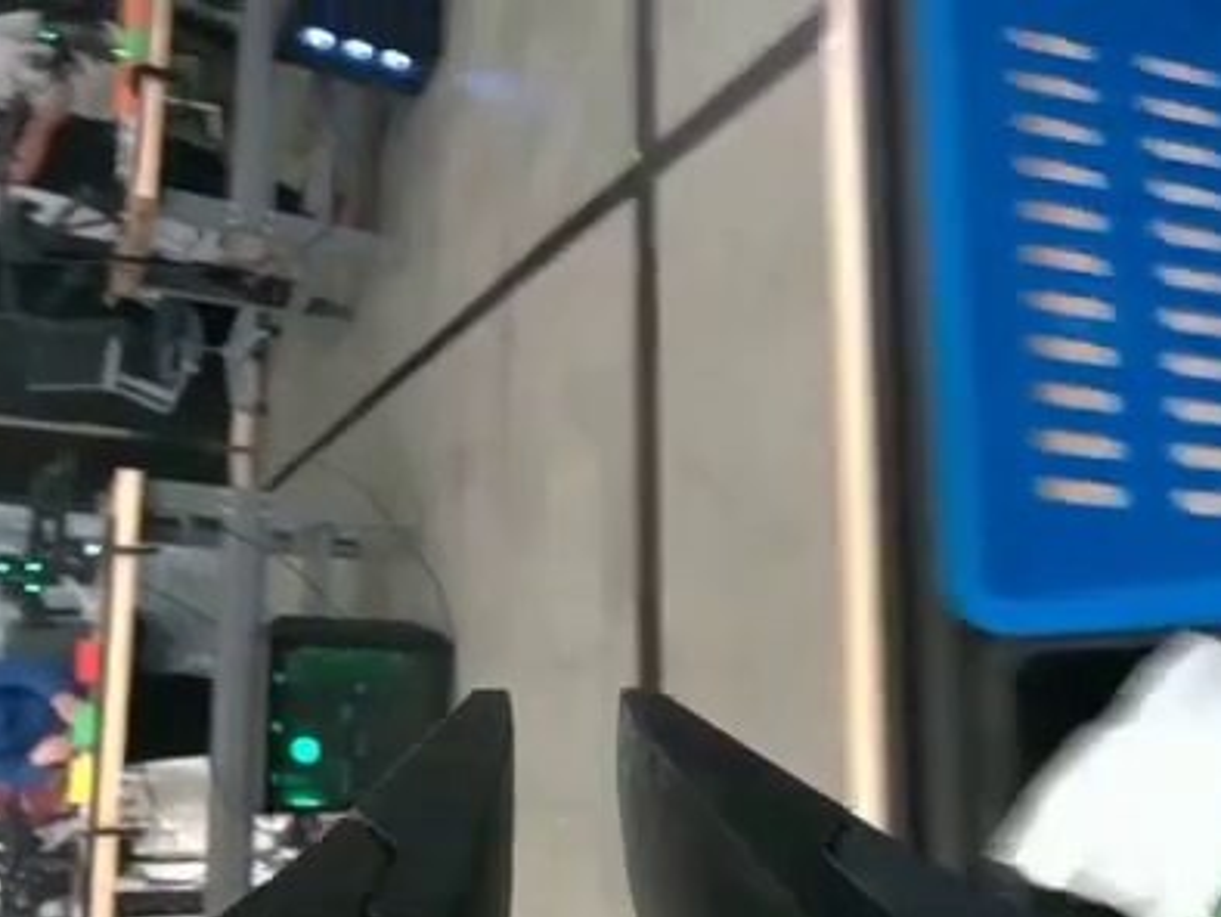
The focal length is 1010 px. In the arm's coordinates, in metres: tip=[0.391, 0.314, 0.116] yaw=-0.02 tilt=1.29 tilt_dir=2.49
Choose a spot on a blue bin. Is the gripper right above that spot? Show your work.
Blue bin: pixel (1191, 168)
Spot straight below the gripper: (1018, 752)
Gap right in the image ≈ 0.011 m
Gap up in the image ≈ 0.089 m
Image right, in the arm's axes = (cos(yaw), sin(yaw)) = (cos(-0.02), sin(-0.02)) = (1.000, -0.020)
Image up, in the arm's axes = (-sin(yaw), cos(yaw)) = (0.020, 1.000)
Move = gap right × image right + gap up × image up = 0.011 × (1.000, -0.020) + 0.089 × (0.020, 1.000) = (0.013, 0.089) m
Goal = tip + move = (0.391, 0.314) + (0.013, 0.089) = (0.404, 0.403) m
Length of the move = √(0.013² + 0.089²) = 0.090 m
Lined up (within 0.02 m)? 0.090 ≥ 0.02, so no
